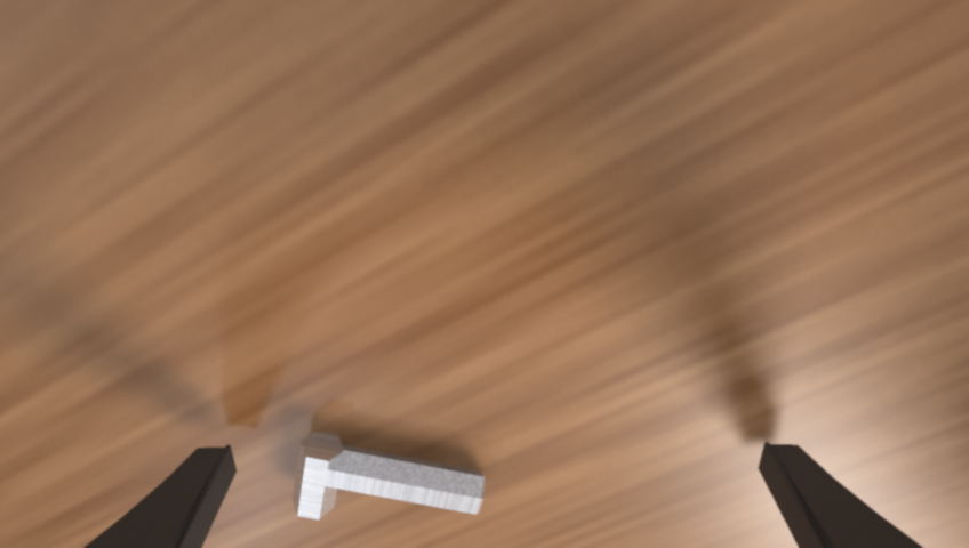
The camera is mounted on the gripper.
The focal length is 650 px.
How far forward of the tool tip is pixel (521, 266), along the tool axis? about 0.5 cm
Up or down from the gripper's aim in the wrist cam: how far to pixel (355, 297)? up 3.3 cm
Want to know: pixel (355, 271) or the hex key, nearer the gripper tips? the hex key
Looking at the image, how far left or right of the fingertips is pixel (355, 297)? left 2.6 cm
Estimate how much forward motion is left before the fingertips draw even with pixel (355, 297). about 0.6 cm
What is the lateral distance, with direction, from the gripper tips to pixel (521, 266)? right 0.4 cm
